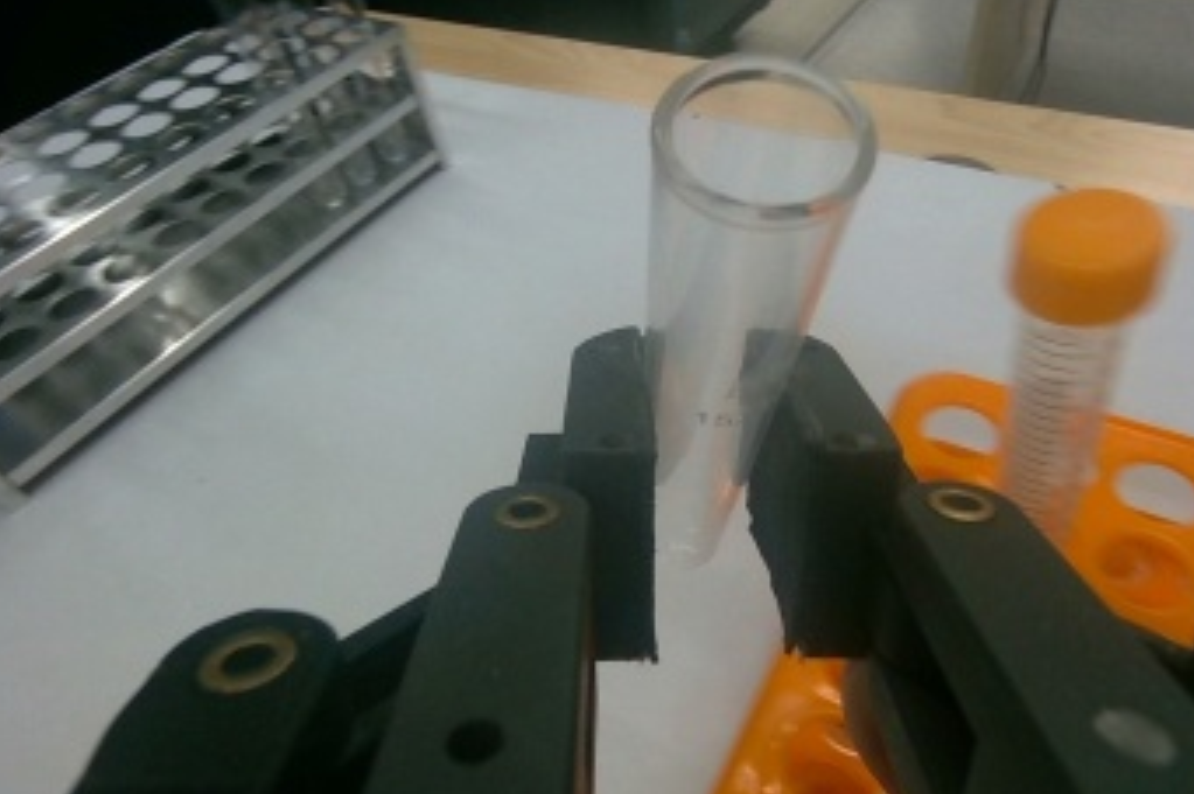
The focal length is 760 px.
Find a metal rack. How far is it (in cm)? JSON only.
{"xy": [110, 229], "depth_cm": 29.2}
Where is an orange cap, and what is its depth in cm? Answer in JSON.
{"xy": [1094, 236], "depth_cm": 11.0}
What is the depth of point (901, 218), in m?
0.326
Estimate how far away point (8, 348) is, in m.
0.262
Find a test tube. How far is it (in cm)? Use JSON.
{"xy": [761, 131], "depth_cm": 7.2}
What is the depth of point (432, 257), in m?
0.346
